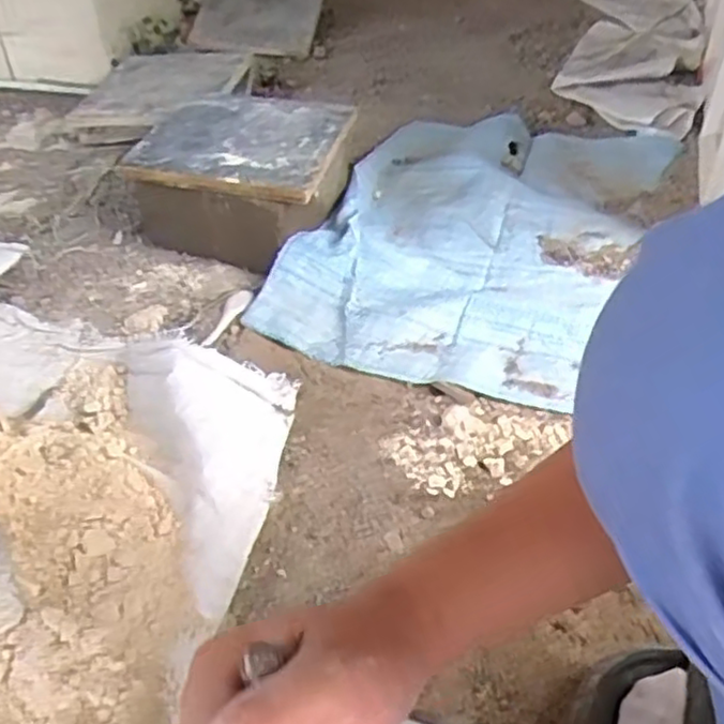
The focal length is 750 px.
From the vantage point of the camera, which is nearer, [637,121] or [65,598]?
[65,598]

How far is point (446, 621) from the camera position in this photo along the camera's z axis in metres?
0.308

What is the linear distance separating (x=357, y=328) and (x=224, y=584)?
34.6 centimetres

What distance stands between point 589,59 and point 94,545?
1315 millimetres

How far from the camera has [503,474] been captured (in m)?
0.696

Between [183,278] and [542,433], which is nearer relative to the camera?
[542,433]

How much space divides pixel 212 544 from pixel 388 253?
0.453 m

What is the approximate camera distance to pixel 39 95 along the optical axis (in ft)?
4.197

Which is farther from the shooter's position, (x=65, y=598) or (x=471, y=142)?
(x=471, y=142)

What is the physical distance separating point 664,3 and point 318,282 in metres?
1.361

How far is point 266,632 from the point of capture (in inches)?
10.80

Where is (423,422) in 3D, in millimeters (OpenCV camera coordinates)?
(61, 60, 744)

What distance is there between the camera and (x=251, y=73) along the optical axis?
4.473 ft

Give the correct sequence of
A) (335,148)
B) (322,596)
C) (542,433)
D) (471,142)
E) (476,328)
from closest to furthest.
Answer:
(322,596), (542,433), (476,328), (335,148), (471,142)

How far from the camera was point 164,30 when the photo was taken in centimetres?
132.7

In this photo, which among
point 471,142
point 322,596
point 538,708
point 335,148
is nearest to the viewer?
point 538,708

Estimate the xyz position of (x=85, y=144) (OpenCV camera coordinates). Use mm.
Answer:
(-428, -337, 1155)

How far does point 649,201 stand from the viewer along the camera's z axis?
3.387 ft

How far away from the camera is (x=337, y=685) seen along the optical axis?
0.252 metres

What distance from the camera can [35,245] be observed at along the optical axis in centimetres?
96.2

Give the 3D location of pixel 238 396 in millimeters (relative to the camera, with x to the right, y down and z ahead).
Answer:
(-120, 34, 724)

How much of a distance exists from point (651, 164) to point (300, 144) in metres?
0.536

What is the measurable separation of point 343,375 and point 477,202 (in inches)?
14.07
